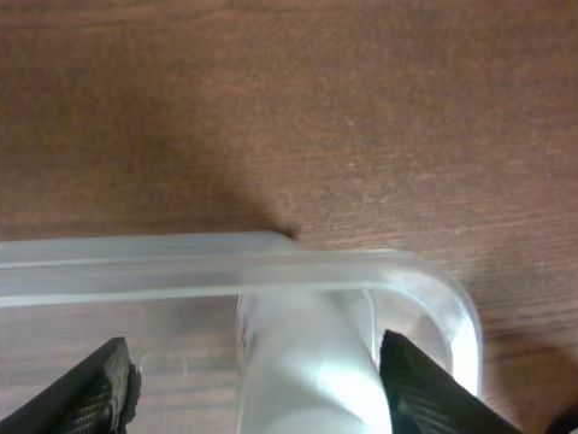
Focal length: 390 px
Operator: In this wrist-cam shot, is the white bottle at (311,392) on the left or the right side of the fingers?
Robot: right
